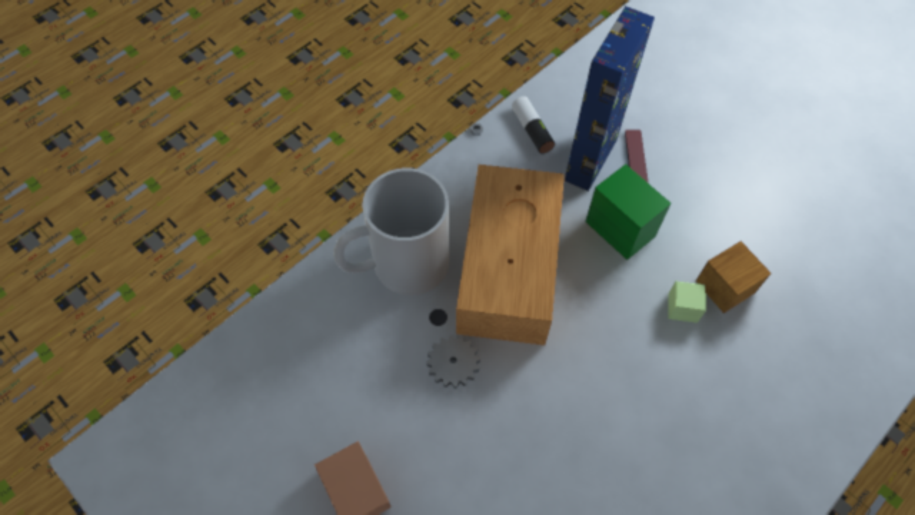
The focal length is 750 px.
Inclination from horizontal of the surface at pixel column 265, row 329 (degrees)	0
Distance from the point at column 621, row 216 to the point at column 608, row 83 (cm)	13.5
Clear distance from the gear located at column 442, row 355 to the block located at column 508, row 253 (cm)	0.5
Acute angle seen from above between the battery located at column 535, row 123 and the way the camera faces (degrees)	24
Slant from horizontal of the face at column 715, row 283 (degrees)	90
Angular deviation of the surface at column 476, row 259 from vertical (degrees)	90
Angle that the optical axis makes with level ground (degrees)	61
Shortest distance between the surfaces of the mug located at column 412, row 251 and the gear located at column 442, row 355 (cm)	5.5
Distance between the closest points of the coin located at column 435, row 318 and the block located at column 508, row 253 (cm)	1.1
